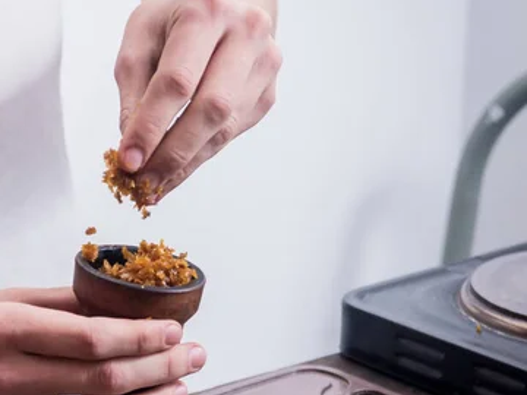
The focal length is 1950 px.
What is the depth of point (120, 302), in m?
1.105
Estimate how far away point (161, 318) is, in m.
1.107
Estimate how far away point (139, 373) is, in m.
1.091
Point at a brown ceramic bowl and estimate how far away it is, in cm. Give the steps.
Location: (132, 294)
Edge pixels: (73, 280), (199, 305)
Span in the image = √((199 - 73)² + (305 - 280)²) = 128 px
Physical span ≈ 7.3 cm
Distance from the camera = focal length · physical span / span in the image = 1950 · 7.3 / 128 = 111.2 cm
